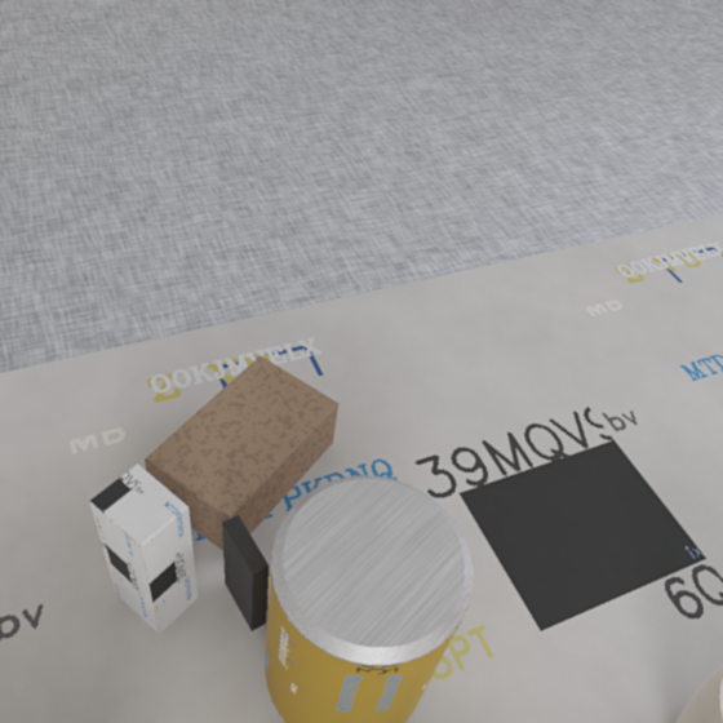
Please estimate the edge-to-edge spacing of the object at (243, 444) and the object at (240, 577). About 0.5 inches
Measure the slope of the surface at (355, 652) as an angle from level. About 44 degrees
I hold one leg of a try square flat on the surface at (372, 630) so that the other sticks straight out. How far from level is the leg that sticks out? About 90 degrees
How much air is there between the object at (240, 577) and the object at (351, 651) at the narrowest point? About 0.2 inches
